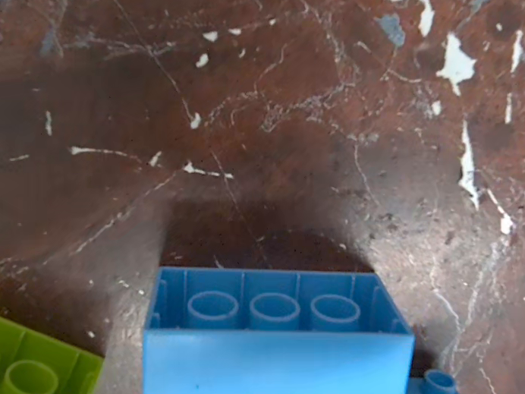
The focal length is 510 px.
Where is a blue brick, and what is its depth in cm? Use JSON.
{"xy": [253, 338], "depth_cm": 11.9}
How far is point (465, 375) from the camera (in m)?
0.16
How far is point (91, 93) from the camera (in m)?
0.13
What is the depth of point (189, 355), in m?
0.12
